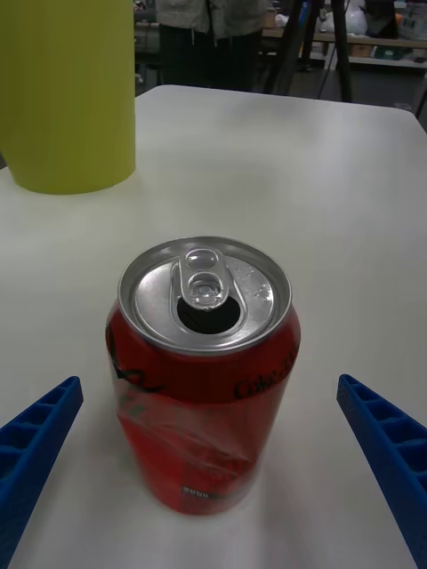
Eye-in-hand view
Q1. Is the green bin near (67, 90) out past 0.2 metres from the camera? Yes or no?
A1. yes

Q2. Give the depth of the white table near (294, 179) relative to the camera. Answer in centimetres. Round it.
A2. 48 centimetres

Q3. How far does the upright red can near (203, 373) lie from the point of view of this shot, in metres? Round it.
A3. 0.10 metres

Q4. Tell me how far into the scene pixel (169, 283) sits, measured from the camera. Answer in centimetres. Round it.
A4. 12 centimetres

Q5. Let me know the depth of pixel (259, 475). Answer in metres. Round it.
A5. 0.19 metres

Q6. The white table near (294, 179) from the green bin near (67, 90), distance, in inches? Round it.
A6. 12 inches

